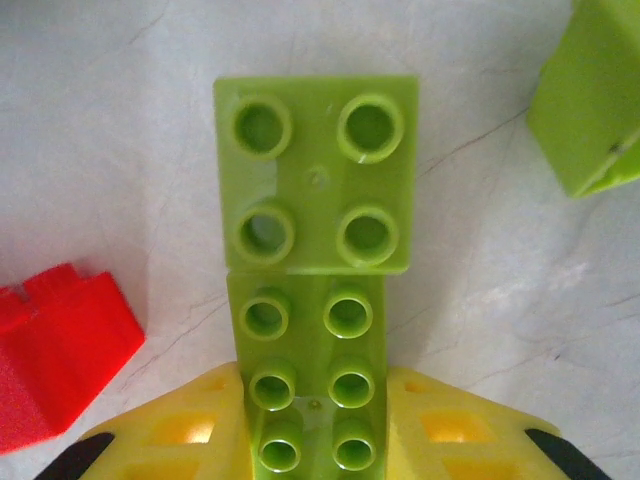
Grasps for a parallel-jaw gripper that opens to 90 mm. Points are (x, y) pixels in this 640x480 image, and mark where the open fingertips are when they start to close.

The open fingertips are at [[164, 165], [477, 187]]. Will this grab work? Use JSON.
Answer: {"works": true}

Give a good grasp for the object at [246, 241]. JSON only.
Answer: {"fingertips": [[182, 172], [459, 173]]}

